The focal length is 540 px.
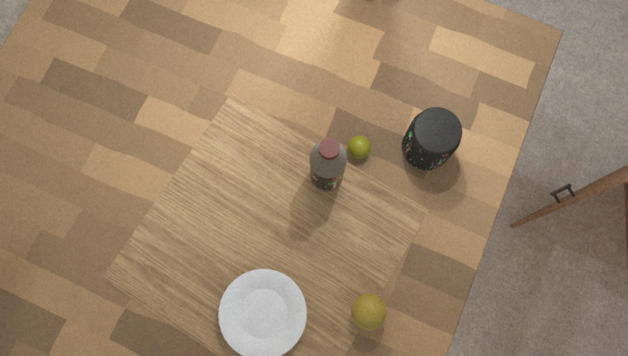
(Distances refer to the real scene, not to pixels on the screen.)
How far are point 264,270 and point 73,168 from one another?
38.1 centimetres

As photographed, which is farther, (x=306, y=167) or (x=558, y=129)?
(x=558, y=129)

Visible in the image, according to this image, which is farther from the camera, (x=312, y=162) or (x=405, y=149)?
(x=405, y=149)

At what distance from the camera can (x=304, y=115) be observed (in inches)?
38.28

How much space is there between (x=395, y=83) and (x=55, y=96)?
0.61 metres

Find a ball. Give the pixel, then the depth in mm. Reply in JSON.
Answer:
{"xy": [359, 147], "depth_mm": 918}

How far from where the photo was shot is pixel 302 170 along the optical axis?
947mm

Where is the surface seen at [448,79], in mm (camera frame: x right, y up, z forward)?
(244, 178, 989)

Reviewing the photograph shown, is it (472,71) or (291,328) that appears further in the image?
(472,71)

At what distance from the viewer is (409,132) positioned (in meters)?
0.88

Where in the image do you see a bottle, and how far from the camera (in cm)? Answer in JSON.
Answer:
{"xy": [327, 165], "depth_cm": 80.3}

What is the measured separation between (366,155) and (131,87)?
1.445 feet

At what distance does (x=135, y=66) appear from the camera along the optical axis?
3.258 ft

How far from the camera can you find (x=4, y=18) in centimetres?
196.0

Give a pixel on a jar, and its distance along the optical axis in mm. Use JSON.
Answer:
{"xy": [432, 138], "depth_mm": 858}

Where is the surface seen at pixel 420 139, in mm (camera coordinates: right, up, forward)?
(167, 60, 858)

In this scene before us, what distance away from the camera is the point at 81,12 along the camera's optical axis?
101.8 cm

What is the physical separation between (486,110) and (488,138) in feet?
0.17

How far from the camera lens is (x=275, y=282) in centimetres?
89.1

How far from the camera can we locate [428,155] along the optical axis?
2.852ft
